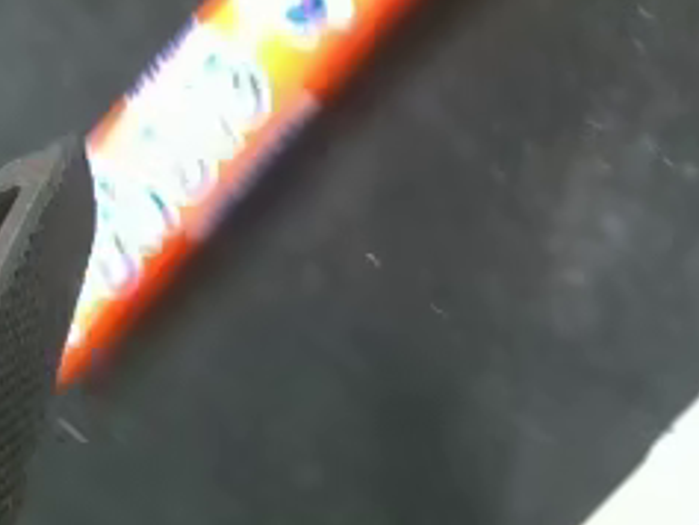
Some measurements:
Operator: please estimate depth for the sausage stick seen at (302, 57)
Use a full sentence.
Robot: Looking through the camera, the sausage stick seen at (302, 57) is about 0.190 m away.
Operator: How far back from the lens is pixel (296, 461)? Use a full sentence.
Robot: The image puts pixel (296, 461) at a depth of 0.227 m.
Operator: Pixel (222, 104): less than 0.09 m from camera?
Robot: nope
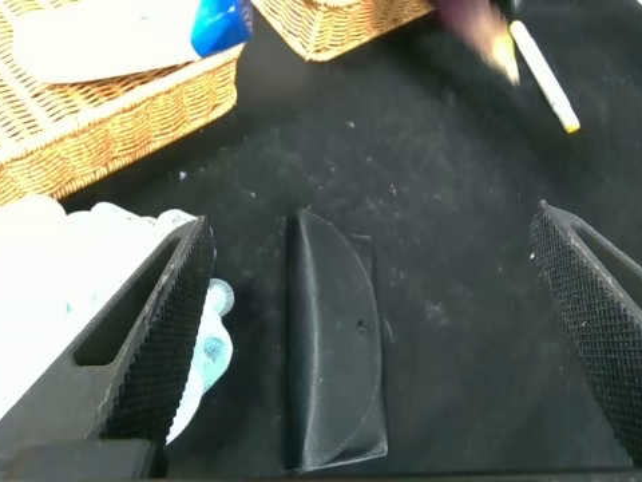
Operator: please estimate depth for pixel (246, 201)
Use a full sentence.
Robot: Looking through the camera, pixel (246, 201) is about 0.349 m away.
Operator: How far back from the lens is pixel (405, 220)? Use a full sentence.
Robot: The image puts pixel (405, 220) at a depth of 0.376 m.
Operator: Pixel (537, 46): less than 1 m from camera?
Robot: yep
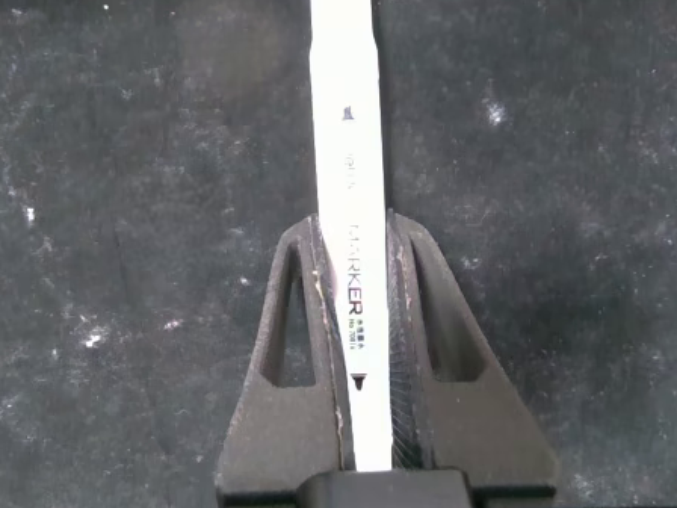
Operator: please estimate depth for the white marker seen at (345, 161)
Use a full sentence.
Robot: Looking through the camera, the white marker seen at (345, 161) is about 0.115 m away.
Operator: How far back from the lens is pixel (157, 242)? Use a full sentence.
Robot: The image puts pixel (157, 242) at a depth of 0.123 m.
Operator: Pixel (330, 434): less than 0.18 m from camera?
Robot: yep
